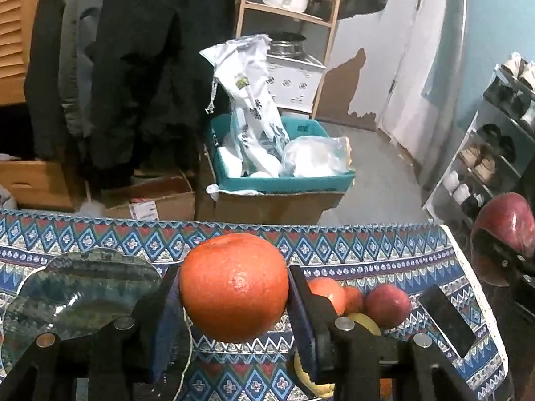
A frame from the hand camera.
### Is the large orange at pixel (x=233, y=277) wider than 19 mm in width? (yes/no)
Yes

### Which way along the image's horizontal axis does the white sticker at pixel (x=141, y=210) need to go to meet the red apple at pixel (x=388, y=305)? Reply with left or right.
right

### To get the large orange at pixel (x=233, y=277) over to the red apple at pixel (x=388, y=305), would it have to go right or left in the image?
right

